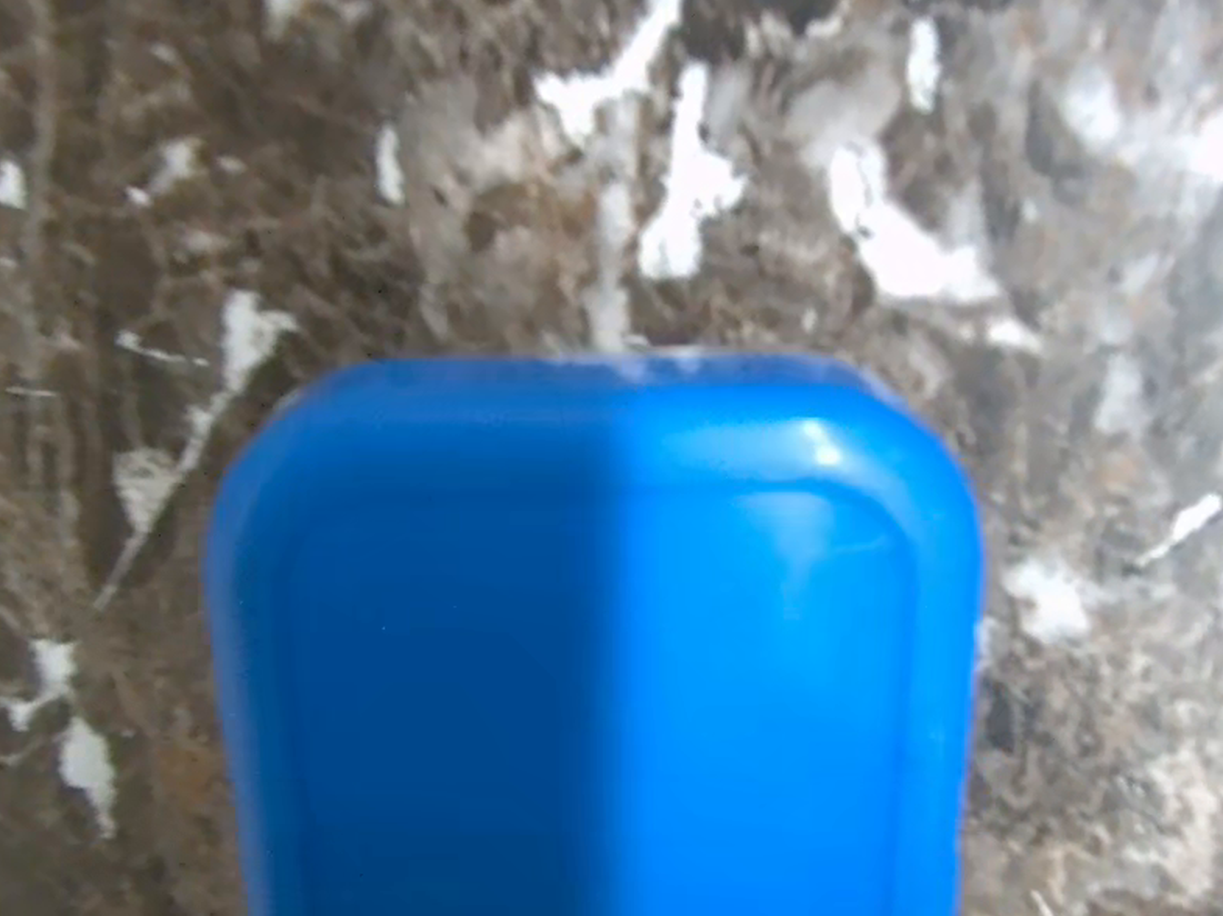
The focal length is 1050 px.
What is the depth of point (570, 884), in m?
0.068
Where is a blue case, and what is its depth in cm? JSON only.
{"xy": [594, 603], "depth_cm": 6.4}
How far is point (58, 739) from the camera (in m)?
0.134
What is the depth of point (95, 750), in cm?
13.3
